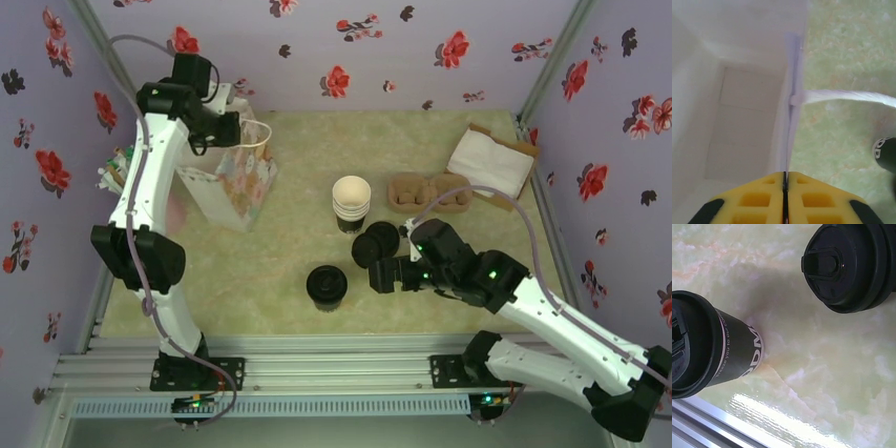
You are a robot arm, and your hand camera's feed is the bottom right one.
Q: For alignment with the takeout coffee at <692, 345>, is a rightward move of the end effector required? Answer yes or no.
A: no
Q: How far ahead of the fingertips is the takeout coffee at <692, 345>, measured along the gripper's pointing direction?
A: 8.7 cm
